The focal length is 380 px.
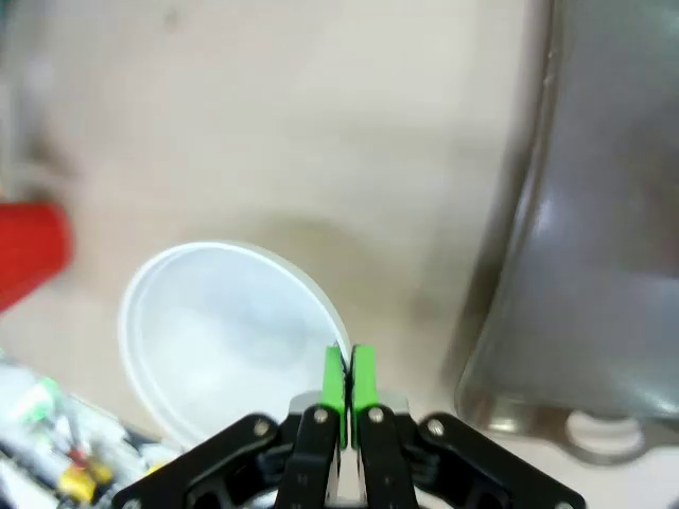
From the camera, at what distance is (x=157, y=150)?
0.751ft

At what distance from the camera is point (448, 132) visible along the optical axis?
0.659 ft

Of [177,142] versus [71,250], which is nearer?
[177,142]

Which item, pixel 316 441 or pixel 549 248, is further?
pixel 549 248

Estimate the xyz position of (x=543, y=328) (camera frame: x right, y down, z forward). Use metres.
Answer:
(0.131, 0.042, 0.221)

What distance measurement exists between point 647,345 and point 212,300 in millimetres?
291

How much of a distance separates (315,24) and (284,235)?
0.129 metres

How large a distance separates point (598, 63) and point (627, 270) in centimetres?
13.3

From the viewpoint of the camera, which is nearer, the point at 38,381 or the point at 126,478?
the point at 38,381

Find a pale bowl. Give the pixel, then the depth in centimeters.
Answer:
(218,328), 18.2 centimeters

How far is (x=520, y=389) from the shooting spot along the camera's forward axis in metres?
0.237

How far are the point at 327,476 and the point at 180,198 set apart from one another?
8.20 inches

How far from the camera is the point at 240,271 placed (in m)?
0.169

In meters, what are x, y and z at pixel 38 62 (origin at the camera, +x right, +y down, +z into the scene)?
(-0.260, -0.173, 0.223)

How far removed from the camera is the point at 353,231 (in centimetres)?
22.5

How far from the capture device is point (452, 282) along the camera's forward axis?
0.736 feet

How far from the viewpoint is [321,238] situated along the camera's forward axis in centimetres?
22.9

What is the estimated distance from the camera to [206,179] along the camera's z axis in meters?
0.230
